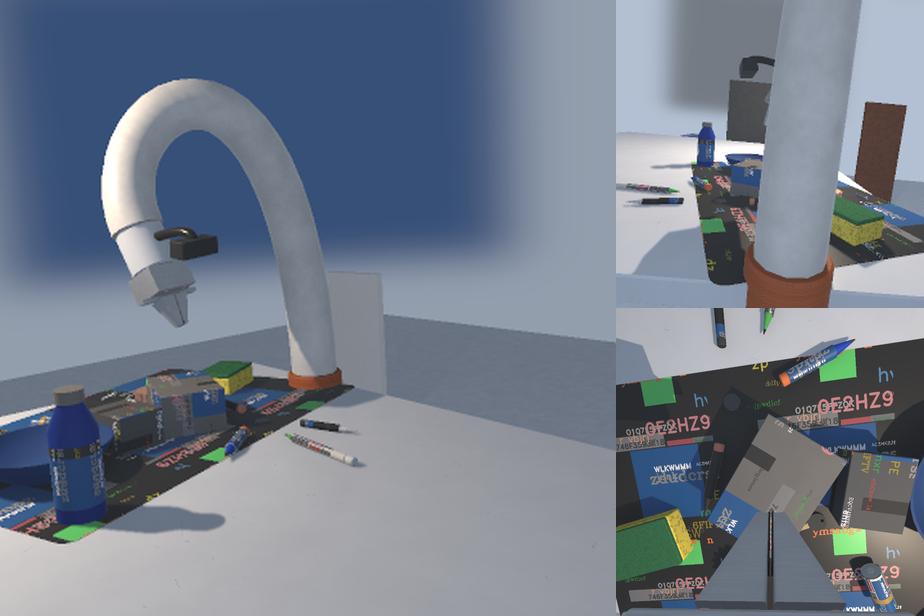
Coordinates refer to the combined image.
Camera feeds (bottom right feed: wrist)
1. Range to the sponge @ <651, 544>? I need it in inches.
8.9
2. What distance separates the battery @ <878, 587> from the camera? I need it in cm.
22.4
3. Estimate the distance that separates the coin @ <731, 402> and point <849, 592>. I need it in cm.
29.4
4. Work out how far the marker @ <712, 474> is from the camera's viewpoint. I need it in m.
0.234
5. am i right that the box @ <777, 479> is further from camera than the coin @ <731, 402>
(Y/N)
N
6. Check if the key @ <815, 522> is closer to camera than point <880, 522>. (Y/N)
N
